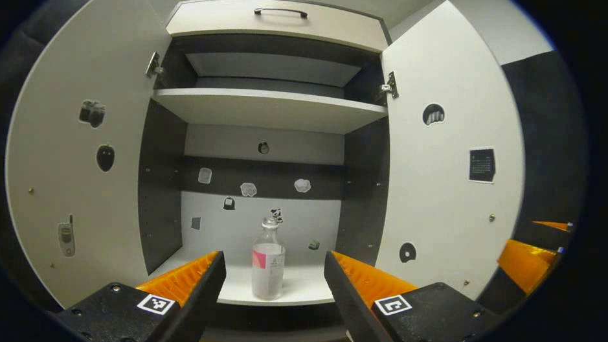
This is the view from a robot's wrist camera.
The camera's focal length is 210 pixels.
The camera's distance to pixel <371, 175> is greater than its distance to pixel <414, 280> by 21 cm.
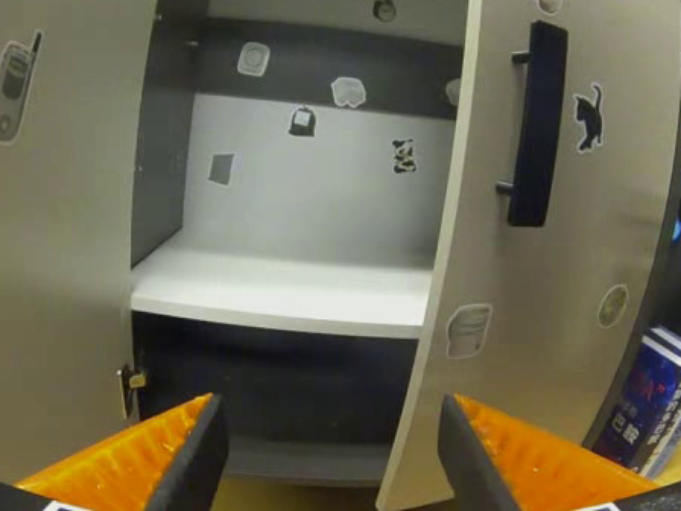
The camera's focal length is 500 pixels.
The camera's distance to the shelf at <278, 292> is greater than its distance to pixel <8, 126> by 26 cm.
